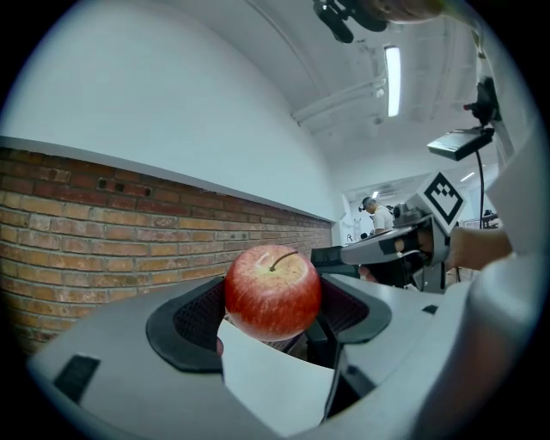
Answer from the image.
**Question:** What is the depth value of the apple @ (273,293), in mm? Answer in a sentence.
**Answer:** From the lens, the apple @ (273,293) is about 66 mm away.

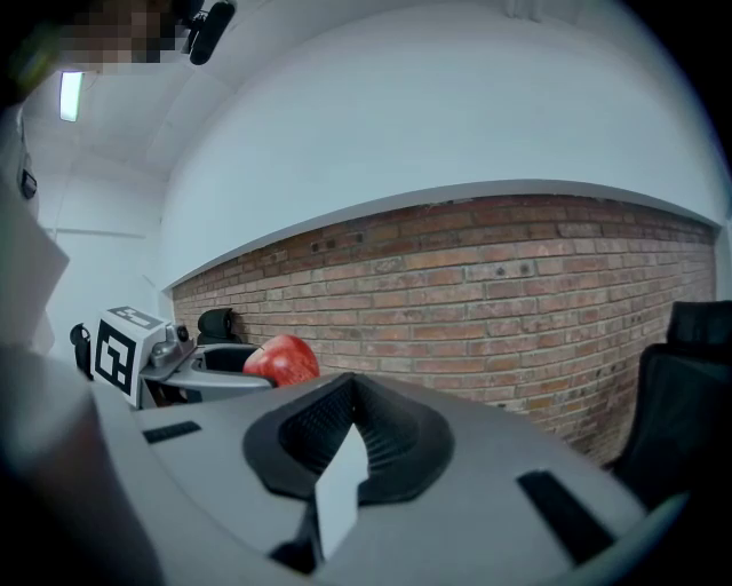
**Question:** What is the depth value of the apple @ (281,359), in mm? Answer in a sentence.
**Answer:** From the lens, the apple @ (281,359) is about 145 mm away.

